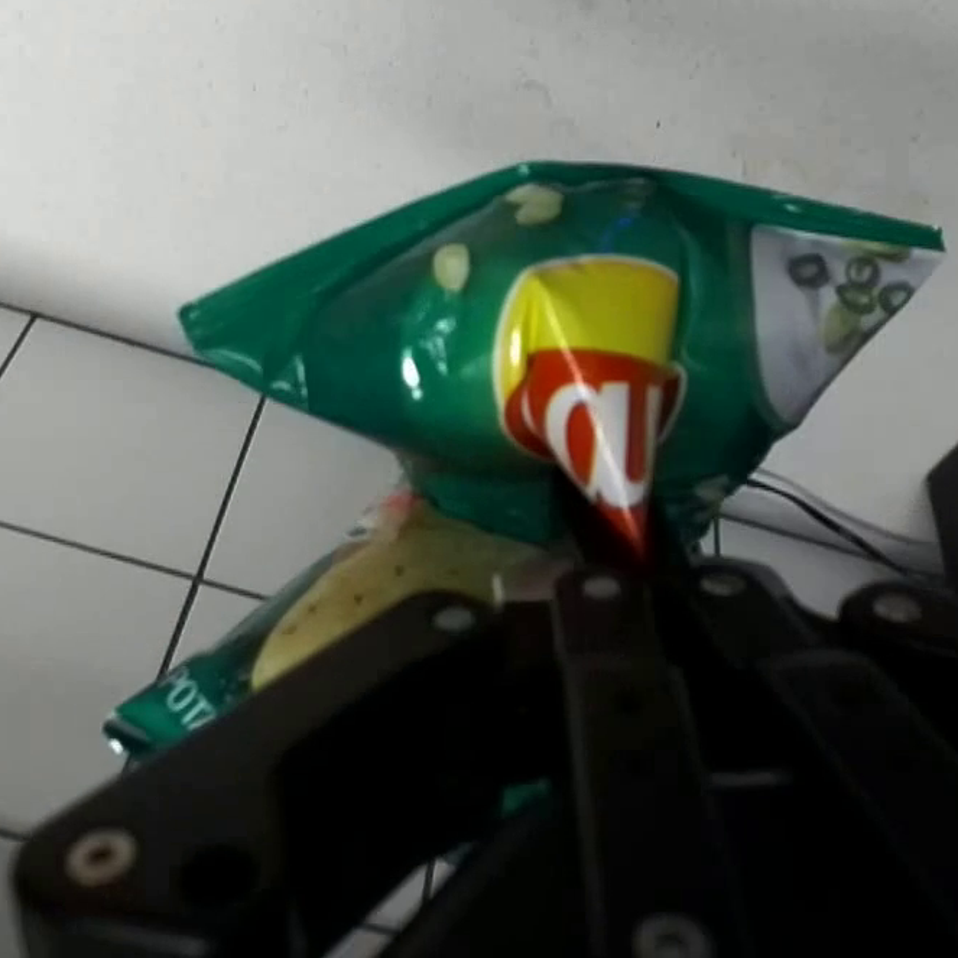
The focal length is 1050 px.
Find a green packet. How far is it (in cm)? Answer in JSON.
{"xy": [590, 320], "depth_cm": 15.1}
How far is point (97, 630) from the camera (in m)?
0.72
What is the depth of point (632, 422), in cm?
14.6
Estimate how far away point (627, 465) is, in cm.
14.4
